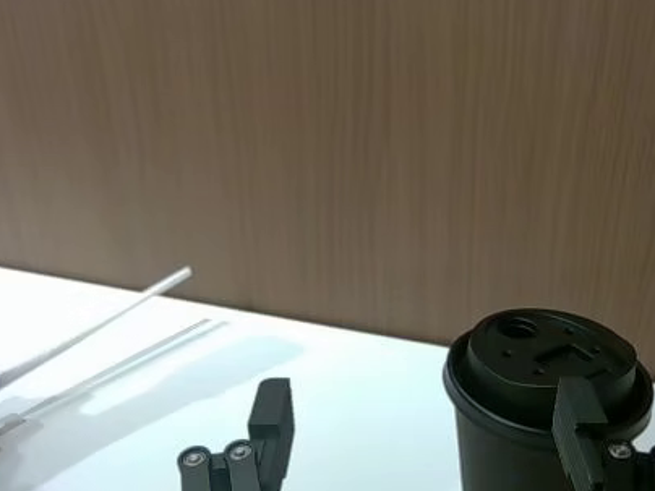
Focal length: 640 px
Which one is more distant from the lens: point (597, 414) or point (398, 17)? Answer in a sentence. It's point (398, 17).
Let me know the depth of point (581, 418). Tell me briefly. Estimated at 15.1cm.
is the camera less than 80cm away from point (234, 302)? yes
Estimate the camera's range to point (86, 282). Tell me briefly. Roughly 61.0cm.
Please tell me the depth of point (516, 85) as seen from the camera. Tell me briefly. About 39.2cm.
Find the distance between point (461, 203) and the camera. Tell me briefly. 43.7cm or so.
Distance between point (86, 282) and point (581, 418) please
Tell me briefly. 54.0cm
